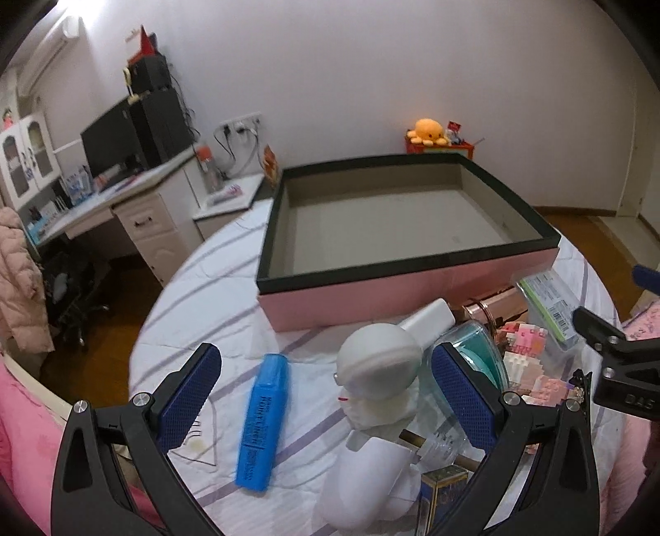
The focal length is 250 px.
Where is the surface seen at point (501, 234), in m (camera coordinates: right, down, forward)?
(0.211, -0.043, 0.246)

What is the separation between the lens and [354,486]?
81 millimetres

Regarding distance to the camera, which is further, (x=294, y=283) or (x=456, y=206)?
(x=456, y=206)

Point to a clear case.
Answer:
(481, 355)

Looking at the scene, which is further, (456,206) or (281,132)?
(281,132)

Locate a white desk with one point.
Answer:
(124, 206)

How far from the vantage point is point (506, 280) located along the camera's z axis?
0.584 ft

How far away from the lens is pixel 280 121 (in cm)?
113.3

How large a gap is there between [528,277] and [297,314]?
19.4cm

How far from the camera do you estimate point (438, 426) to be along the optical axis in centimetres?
12.6

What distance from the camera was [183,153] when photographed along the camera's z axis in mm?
1009

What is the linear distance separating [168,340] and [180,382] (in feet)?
0.589

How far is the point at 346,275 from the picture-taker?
17.0cm

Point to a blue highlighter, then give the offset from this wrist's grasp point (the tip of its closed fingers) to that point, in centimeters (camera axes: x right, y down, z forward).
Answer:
(262,421), offset (-3.9, 6.1, 0.9)

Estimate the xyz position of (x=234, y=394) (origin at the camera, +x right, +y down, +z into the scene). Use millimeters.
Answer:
(-68, 94, 169)

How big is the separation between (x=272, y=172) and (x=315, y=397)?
1179 mm

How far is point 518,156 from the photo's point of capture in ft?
3.819

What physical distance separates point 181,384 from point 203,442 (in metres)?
0.115

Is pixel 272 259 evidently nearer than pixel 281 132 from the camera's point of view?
Yes

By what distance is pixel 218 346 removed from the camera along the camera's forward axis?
204mm

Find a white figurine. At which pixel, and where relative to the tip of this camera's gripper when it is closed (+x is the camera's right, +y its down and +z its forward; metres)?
[378, 371], offset (0.025, 0.011, -0.024)
